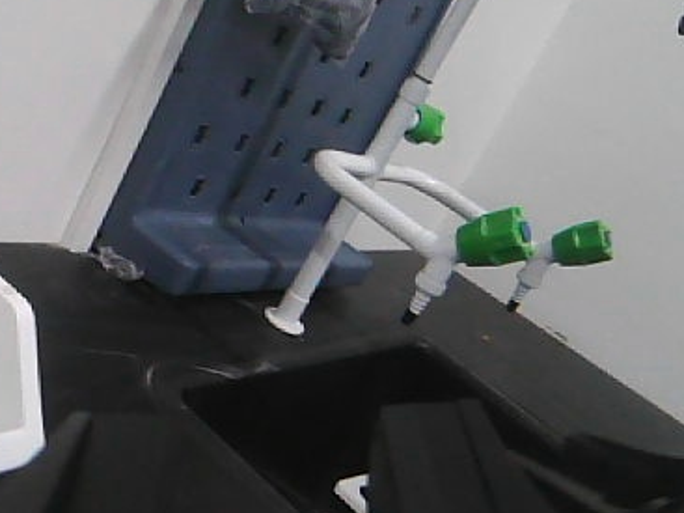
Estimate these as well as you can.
- range to the surface at (215,146): 883 millimetres
- measured depth of the surface at (168,377): 711 millimetres
- the surface at (135,499) camera depth: 98 millimetres
- the surface at (103,13) distance to camera: 715 millimetres
- depth reading for the surface at (619,124): 1435 millimetres
- point-to-point distance the surface at (168,377)–the surface at (103,13): 293 millimetres
